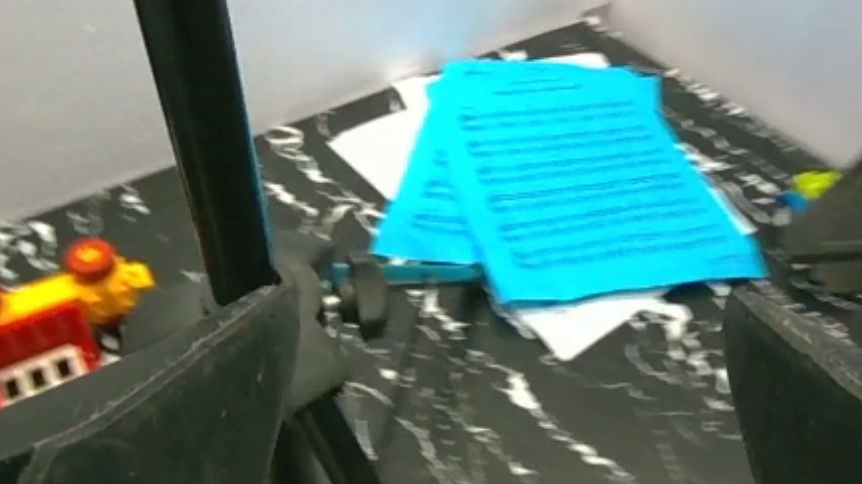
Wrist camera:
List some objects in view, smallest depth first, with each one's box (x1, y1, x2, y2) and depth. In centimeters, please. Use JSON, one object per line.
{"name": "blue cloth", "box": [375, 61, 765, 305], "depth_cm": 64.7}
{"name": "white paper", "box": [330, 52, 661, 361], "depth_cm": 66.8}

